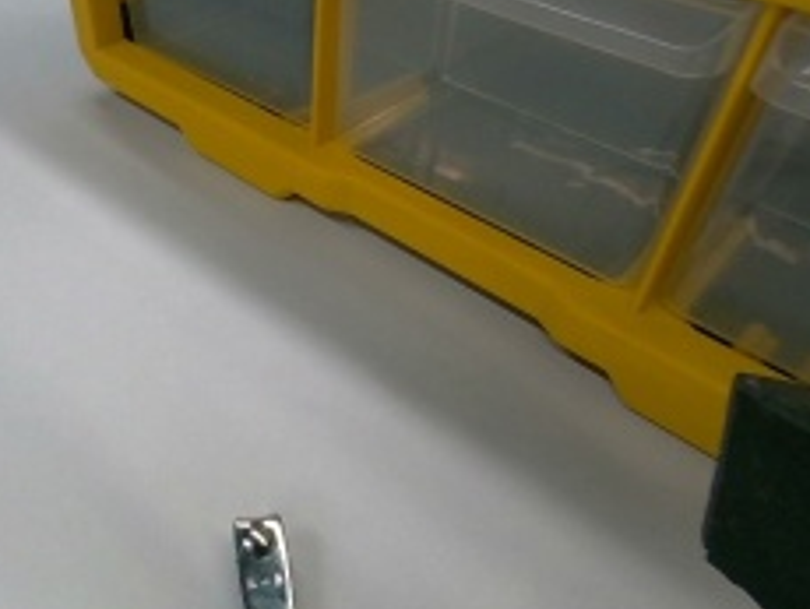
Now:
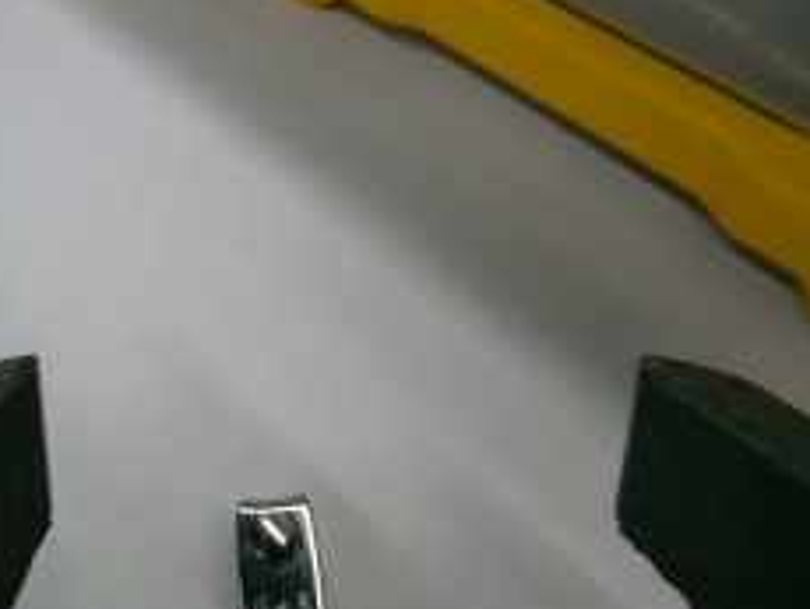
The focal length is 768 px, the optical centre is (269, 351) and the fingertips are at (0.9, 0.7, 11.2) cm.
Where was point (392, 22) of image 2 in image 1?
[333, 210]
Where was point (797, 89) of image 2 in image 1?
[585, 249]
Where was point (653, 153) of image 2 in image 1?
[506, 292]
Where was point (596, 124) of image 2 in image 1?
[468, 274]
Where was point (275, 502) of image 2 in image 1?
[258, 518]
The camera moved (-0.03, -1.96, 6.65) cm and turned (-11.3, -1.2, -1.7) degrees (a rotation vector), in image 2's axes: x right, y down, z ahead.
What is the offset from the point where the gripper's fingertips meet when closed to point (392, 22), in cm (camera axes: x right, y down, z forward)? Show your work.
In image 1: (333, 210)
Lens distortion: small
Corrected for the turn = (333, 210) rotated by (11.3, 1.2, 1.7) degrees = (360, 47)
Disparity in x = 360 - 392 = -32 px
Pixels from centre = 360 - 269 = 91 px
Depth = (focal length * move right - pixels from centre * move ahead) / disparity = (768 * (-0.03) - 91 * 6.65) / (-32) = (-23.04 - 605.15) / (-32) = -628.19 / (-32) = 19.6 cm
Right of the camera = (x - centre x) * depth / focal length = (392 - 269) * 19.6 / 768 = 3.1 cm
Down from the camera = (y - centre y) * depth / focal length = (22 - 351) * 19.6 / 768 = -8.4 cm
From the fingertips = (right, down, depth) - fingertips = (3.1, -8.4, 19.6) - (0.9, 0.7, 11.2) = (2.2, -9.1, 8.4) cm
Between the fingers? no
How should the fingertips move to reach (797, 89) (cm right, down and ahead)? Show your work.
In image 1: (585, 249)
Lens distortion: small
Corrected for the turn = (585, 249) rotated by (11.3, 1.2, 1.7) degrees = (625, 97)
Disparity in x = 625 - 797 = -172 px
Pixels from centre = 625 - 269 = 356 px
Depth = (focal length * move right - pixels from centre * move ahead) / disparity = (768 * (-0.03) - 356 * 6.65) / (-172) = (-23.04 - 2367.4) / (-172) = -2390.44 / (-172) = 13.9 cm
Right of the camera: about 9.7 cm
Down from the camera: about -4.8 cm
From the fingertips = (right, down, depth) - fingertips = (9.7, -4.8, 13.9) - (0.9, 0.7, 11.2) = (8.8, -5.5, 2.7) cm
Between the fingers? no
